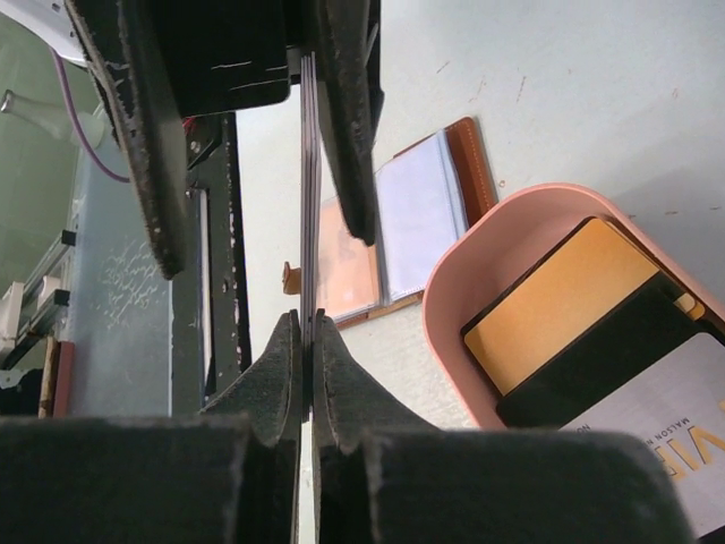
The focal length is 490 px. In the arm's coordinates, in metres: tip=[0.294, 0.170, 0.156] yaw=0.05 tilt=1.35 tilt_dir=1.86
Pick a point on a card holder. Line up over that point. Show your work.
Card holder: pixel (418, 215)
Where the gripper would land: (506, 370)
Offset right in the image ~ -0.046 m
Offset up in the image ~ 0.101 m
Image right, in the arm's axes = (cos(yaw), sin(yaw)) = (cos(0.05), sin(0.05)) = (0.999, 0.050)
Image up, in the arm's axes = (-sin(yaw), cos(yaw)) = (-0.050, 0.999)
Move = offset right * image right + offset up * image up = -0.046 * (0.999, 0.050) + 0.101 * (-0.050, 0.999) = (-0.051, 0.099) m
Goal = tip + move = (0.294, 0.170) + (-0.051, 0.099) = (0.243, 0.269) m
Distance to move = sqrt((-0.051)**2 + 0.099**2) = 0.111 m
Lined up before the move (within 0.02 m)? 0.111 >= 0.02, so no
